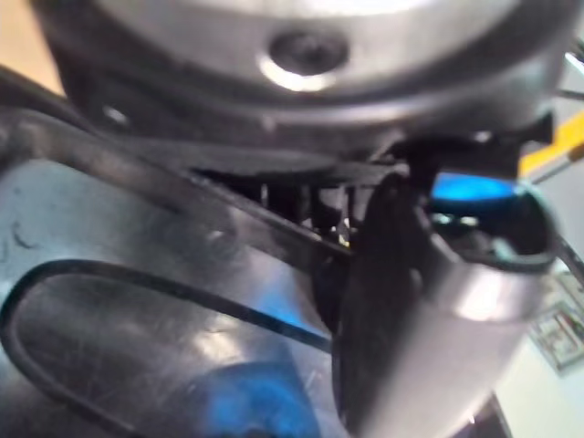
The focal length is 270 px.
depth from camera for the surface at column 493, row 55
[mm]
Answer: 41 mm
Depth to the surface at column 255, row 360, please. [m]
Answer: 0.114 m
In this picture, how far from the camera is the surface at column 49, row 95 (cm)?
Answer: 9.6 cm
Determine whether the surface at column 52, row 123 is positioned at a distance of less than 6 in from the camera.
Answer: yes
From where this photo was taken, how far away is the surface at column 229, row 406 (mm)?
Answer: 117 mm
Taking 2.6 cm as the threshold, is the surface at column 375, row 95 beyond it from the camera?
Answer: yes
